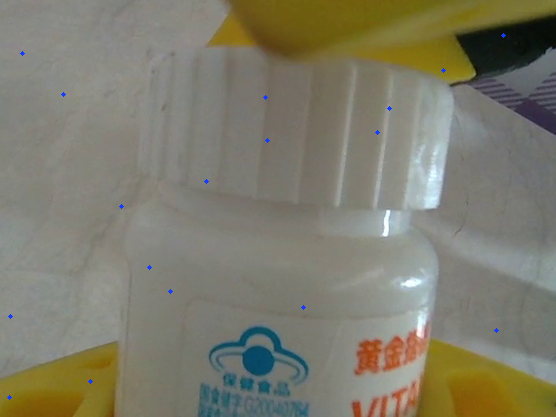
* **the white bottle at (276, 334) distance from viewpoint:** 2 inches
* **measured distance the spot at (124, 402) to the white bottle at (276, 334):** 1 inch
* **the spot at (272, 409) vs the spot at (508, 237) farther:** the spot at (508, 237)
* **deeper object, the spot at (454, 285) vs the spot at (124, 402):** the spot at (454, 285)
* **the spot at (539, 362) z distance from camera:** 15 inches
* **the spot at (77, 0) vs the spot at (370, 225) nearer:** the spot at (370, 225)
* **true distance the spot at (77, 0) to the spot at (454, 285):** 18 inches
